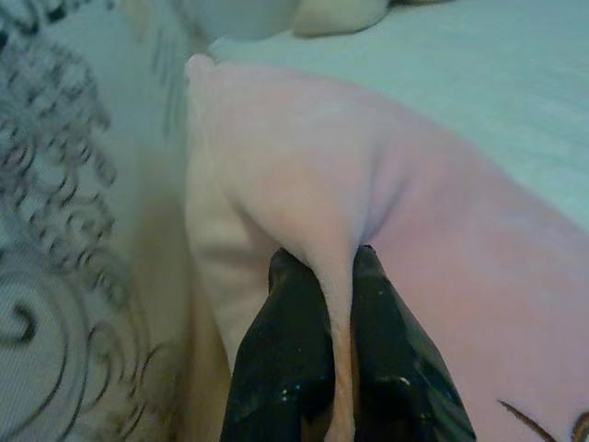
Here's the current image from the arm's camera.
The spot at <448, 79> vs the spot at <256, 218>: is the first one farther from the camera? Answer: Yep.
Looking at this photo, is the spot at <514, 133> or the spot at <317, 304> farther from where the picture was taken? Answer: The spot at <514, 133>.
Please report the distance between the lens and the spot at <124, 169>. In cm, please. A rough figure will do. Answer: 23 centimetres.
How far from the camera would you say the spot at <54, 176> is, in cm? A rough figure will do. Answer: 17 centimetres.
